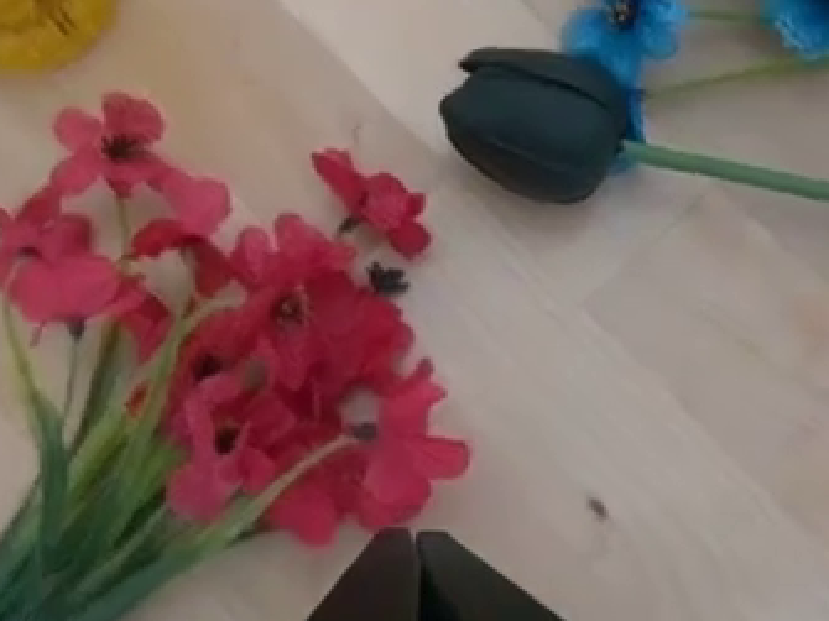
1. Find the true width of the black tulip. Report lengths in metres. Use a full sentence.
The width of the black tulip is 0.041 metres.
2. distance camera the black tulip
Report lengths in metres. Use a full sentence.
By my estimate, the black tulip is 0.190 metres from the camera.
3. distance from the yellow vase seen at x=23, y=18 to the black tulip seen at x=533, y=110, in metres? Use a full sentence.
Measured point to point, the yellow vase seen at x=23, y=18 and the black tulip seen at x=533, y=110 are 0.142 metres apart.
